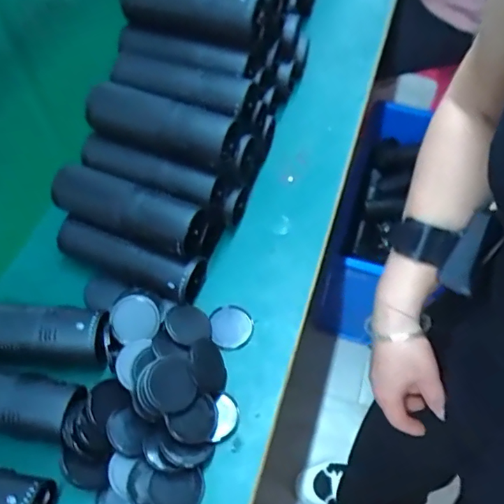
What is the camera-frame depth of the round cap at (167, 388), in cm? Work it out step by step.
Edge pixels: (170, 356), (170, 413)
Physical size parallel to the image plane ≈ 5.5 cm
Apparent size = 413 - 356 = 57 px
Focal length ≈ 480 px
Depth = focal length · physical size / apparent size = 480 · 5.5 / 57 = 46.3 cm
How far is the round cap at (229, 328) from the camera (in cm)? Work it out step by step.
Edge pixels: (231, 305), (231, 350)
Physical size parallel to the image plane ≈ 4.9 cm
Apparent size = 350 - 305 = 45 px
Depth = focal length · physical size / apparent size = 480 · 4.9 / 45 = 52.3 cm
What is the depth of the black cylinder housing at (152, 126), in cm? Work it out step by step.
Edge pixels: (87, 99), (233, 145)
Physical size parallel to the image plane ≈ 16.3 cm
Apparent size = √((233 - 87)² + (145 - 99)²) = 153 px
Depth = focal length · physical size / apparent size = 480 · 16.3 / 153 = 51.1 cm
